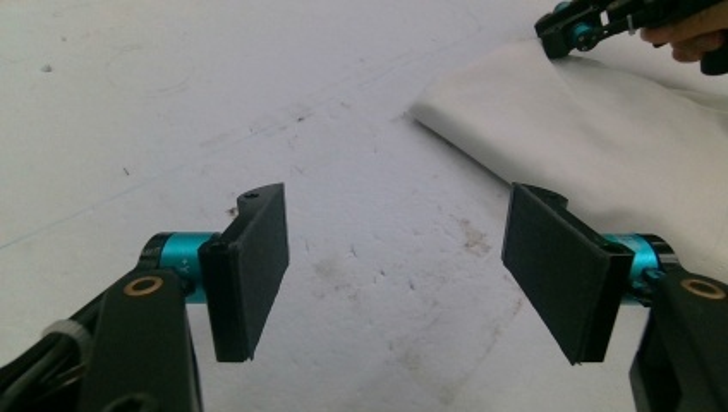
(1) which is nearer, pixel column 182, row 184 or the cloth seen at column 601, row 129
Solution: pixel column 182, row 184
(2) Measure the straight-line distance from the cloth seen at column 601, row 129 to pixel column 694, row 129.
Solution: 8.7 cm
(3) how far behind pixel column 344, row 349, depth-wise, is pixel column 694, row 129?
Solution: 12.8 cm
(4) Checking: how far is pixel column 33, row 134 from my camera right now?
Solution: 18.5 cm
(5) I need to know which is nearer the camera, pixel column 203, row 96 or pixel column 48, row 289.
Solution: pixel column 48, row 289
